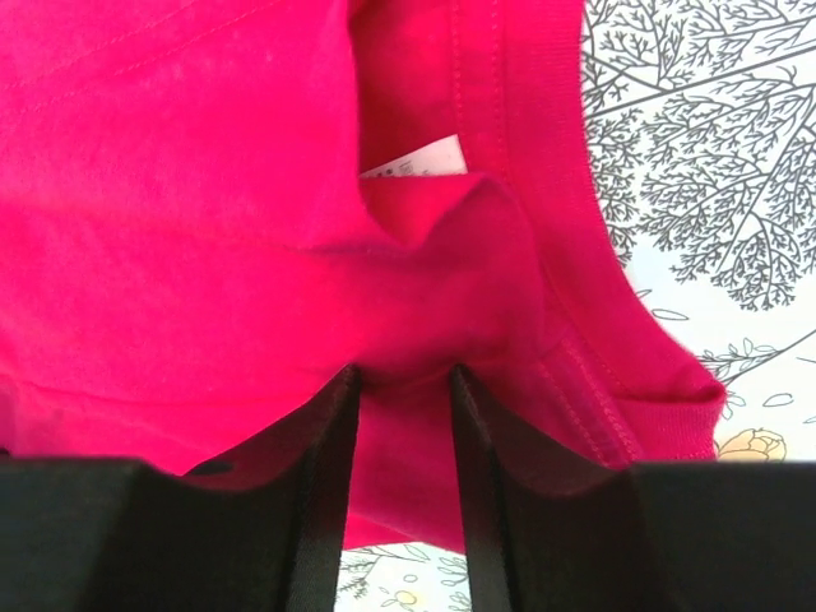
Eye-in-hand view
The cloth @ x=202, y=255 has a depth from the camera of 0.145 m.
For the fingers to line up with the cloth @ x=202, y=255, the hand should shift 0.059 m to the left.
